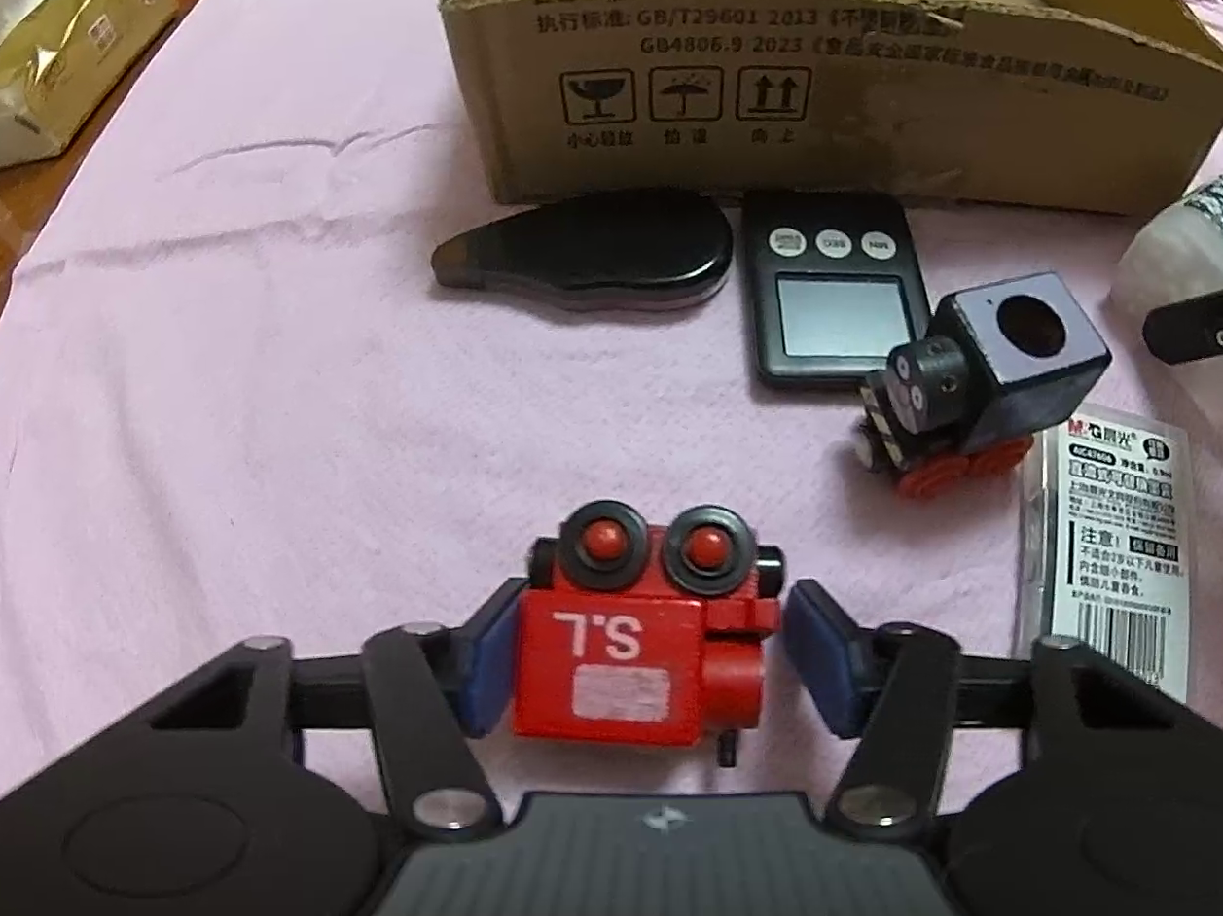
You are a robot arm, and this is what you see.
Prompt: does moving the pink cloth at [236, 421] to the red toy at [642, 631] mean bringing it closer to the camera or farther from the camera?
Response: closer

Prompt: For the pink cloth at [236, 421] to reach the red toy, which vertical direction in the image does it need to move?
Response: down

Prompt: quick one: does the pink cloth at [236, 421] move right or left to get to the cardboard box at [1069, 88]?
Response: right

Prompt: Is the red toy broader than 7 cm? Return a boolean.
Response: false

